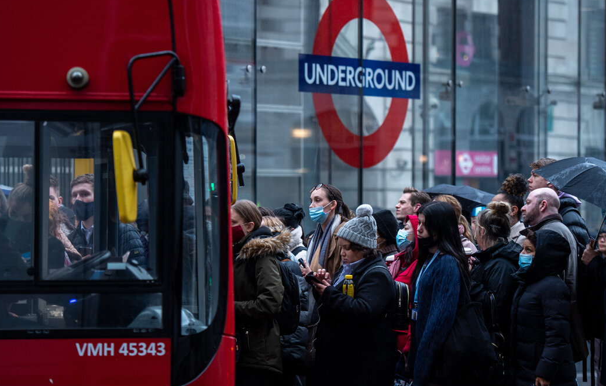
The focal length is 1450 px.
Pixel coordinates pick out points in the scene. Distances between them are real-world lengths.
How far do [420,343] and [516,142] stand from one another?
62.5 ft

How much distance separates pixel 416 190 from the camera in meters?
13.4

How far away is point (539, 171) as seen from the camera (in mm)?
11183

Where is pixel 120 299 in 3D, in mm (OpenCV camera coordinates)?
(-798, 468, 6379)

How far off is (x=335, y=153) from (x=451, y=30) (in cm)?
434

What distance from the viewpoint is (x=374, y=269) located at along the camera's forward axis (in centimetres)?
946

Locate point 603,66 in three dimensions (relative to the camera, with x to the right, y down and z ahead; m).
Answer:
(6.21, -2.60, 29.97)

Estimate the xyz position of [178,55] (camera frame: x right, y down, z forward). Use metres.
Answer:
(-0.57, -0.63, 6.60)

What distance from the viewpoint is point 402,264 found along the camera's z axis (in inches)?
444

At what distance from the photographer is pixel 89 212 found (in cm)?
658

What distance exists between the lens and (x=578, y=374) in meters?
17.5

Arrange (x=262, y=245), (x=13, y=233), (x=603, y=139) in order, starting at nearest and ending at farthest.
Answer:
(x=13, y=233)
(x=262, y=245)
(x=603, y=139)

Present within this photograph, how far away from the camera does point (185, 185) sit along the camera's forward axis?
6591mm

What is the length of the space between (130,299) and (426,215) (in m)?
3.73

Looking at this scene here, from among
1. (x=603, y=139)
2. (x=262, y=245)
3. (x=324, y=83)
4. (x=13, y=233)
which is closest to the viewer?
(x=13, y=233)

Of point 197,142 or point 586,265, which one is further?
point 586,265

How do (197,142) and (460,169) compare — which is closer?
(197,142)

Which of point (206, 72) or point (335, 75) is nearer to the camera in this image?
point (206, 72)

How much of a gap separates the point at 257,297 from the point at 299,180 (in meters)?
13.3

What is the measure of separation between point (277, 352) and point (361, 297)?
2.79 feet

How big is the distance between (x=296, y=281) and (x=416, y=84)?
50.9 ft

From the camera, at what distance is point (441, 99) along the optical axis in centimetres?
2619

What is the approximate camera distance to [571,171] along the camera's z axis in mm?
10745
